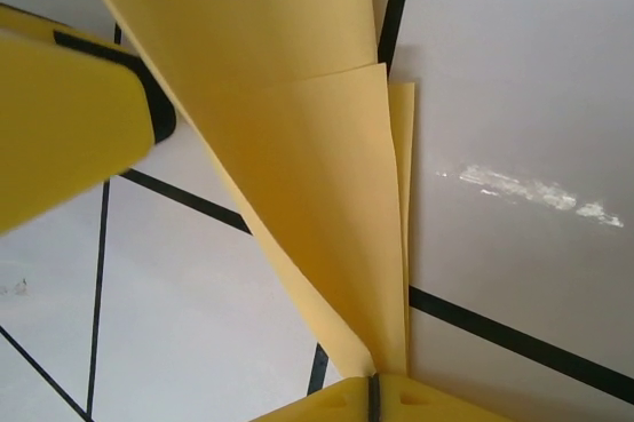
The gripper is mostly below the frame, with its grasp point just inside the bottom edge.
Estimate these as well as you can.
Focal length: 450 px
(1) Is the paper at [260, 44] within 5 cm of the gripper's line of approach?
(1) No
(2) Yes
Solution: 1
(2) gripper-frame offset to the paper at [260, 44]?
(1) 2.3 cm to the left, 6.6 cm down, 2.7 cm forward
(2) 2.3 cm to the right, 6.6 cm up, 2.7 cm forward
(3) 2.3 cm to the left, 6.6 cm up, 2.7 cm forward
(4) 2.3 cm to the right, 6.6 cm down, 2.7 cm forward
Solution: 3
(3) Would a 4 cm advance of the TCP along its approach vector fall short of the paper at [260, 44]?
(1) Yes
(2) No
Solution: 2
